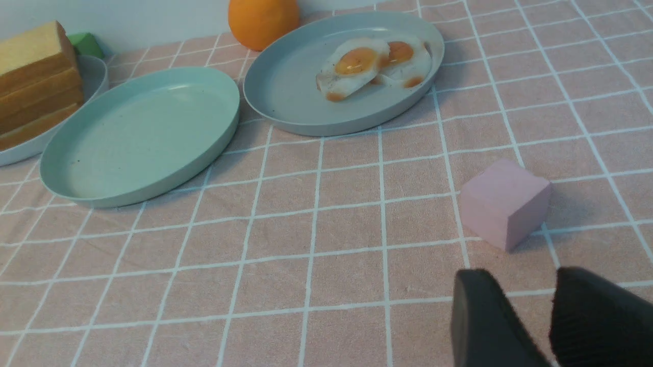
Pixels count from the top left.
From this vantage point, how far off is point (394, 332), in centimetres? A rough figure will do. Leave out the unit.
25

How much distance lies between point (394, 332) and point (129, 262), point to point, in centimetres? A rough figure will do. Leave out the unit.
20

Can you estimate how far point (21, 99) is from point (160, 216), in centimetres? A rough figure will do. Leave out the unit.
23

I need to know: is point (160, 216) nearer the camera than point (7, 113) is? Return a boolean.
True

